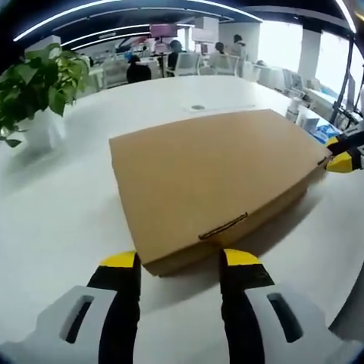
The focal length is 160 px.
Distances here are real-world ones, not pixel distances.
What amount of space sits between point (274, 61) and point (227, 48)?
2.039 m

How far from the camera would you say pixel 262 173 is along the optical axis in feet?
0.444

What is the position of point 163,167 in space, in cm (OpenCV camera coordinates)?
(-1.6, -1.2, 13.8)

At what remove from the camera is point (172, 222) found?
104mm

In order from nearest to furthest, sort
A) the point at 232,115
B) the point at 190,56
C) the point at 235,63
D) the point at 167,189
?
the point at 167,189
the point at 232,115
the point at 190,56
the point at 235,63

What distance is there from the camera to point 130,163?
14.3 centimetres

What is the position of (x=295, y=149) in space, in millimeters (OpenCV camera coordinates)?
(144, -41, 164)

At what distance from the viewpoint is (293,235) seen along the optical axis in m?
0.180

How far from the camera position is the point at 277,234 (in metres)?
0.184

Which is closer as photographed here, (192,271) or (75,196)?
(192,271)

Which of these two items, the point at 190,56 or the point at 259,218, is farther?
the point at 190,56

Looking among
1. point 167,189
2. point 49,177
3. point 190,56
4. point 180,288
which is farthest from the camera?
point 190,56

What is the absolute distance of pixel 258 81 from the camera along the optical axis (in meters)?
3.627

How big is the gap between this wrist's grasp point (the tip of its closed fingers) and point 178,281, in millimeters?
67

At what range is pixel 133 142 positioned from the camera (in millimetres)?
167

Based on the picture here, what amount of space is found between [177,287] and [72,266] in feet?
0.454

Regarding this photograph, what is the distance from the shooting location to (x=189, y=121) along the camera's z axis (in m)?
0.198

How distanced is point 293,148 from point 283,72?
3.108m

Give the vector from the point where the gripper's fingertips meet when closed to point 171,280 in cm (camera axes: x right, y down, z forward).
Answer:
(-0.9, 5.9, 2.8)

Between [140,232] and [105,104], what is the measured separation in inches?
25.45

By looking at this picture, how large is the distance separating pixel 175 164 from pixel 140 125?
11.89 inches

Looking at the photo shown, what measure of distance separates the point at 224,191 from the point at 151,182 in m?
0.058

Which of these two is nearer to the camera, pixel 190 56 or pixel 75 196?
pixel 75 196

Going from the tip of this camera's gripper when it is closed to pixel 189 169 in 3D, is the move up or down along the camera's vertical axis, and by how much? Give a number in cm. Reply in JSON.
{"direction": "up", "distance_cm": 6.0}

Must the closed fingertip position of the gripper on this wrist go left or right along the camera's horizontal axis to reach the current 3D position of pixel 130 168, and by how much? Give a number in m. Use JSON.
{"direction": "left", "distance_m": 0.043}

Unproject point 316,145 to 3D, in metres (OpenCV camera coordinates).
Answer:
(0.205, -0.054, 0.175)

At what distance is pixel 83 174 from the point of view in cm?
26.8
